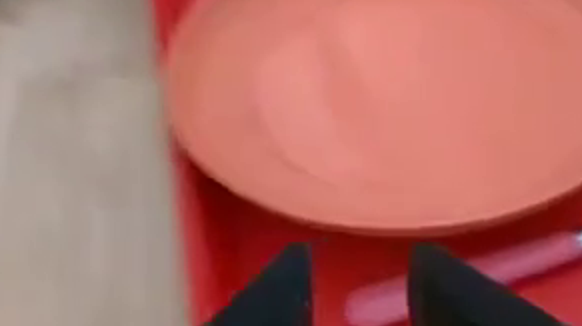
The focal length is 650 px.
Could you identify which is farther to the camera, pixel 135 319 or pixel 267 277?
pixel 135 319

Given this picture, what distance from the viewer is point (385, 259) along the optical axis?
0.907 ft

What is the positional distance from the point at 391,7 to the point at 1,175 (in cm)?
24.4

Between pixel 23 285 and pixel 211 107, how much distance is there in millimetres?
122

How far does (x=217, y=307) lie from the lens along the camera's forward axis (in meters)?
0.252

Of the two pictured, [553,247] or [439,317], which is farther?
[553,247]

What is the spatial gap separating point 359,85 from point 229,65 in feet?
0.234

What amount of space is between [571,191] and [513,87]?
0.299ft

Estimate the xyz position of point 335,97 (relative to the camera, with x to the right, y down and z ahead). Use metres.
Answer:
(0.024, -0.035, 0.347)

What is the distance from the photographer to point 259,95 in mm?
346

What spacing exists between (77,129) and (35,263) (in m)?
0.091

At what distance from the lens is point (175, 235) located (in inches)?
12.03

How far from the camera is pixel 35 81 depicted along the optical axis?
0.408 metres

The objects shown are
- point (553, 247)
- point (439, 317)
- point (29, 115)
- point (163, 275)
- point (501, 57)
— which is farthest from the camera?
point (29, 115)

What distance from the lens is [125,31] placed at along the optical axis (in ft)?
1.418

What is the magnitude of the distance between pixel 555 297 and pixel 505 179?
5.8 cm

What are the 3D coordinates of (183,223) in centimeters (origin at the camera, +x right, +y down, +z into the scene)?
(-4.7, 2.6, 28.0)

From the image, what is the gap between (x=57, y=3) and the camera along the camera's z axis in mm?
470

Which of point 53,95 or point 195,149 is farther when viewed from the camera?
point 53,95

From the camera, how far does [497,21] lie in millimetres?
365

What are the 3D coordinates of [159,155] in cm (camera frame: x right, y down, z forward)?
(-7.0, -0.4, 34.5)

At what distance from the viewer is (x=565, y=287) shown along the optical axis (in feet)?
0.837

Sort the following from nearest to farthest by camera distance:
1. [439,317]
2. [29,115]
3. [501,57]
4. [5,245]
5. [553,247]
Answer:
[439,317] → [553,247] → [5,245] → [501,57] → [29,115]
